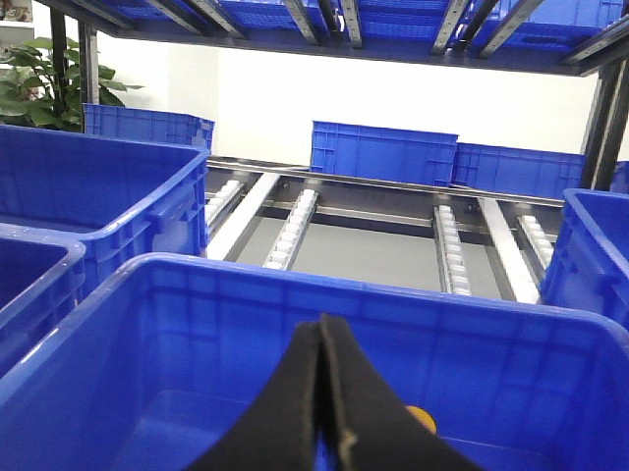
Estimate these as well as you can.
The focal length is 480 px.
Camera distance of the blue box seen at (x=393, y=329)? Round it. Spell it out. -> seventeen inches
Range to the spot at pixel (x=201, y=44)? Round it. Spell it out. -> eighty-three inches
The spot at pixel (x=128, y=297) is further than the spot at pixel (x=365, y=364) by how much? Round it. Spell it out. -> thirteen inches
